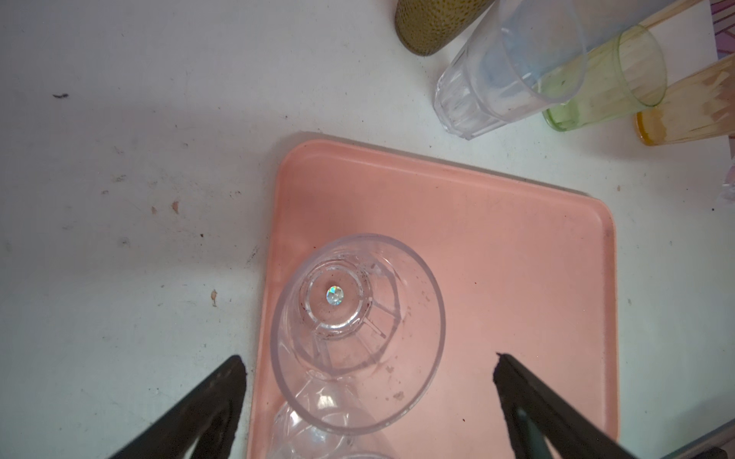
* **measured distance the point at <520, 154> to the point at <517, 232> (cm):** 8.2
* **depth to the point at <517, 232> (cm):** 26.9
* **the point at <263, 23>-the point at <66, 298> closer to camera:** point at <66, 298>
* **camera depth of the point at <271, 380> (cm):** 18.3
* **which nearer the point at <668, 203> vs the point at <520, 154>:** point at <520, 154>
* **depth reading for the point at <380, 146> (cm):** 22.9
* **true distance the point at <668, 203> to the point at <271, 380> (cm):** 55.1
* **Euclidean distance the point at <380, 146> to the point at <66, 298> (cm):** 23.2
